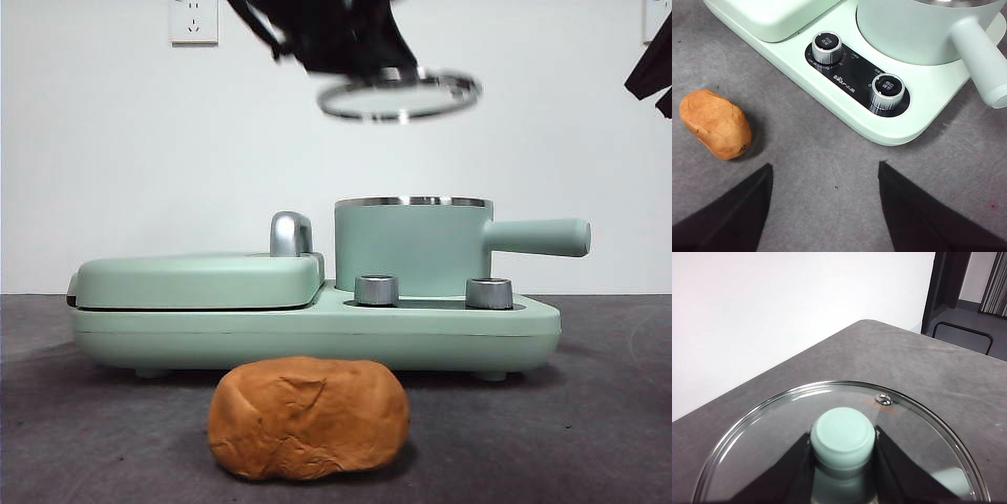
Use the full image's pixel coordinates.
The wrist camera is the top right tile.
[request] Set the gripper width for the potato near (716, 122): how wide is it (cm)?
[reply] 5.2
[request] Next: overall length of the potato near (716, 122). I need it in cm.
[reply] 8.9
